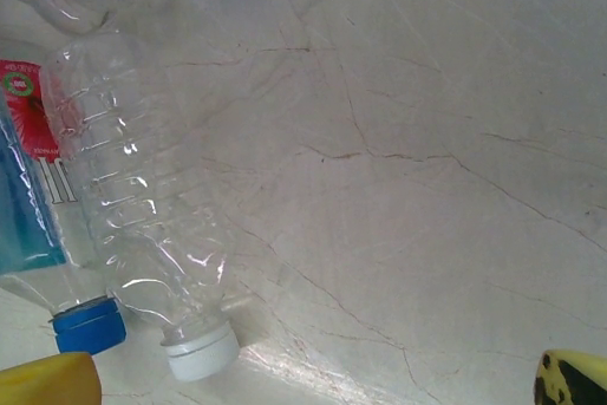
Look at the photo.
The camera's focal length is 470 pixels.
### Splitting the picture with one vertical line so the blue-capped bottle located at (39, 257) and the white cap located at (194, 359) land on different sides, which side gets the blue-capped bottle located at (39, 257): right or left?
Left.

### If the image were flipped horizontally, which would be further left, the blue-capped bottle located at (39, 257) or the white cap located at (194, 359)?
The white cap.

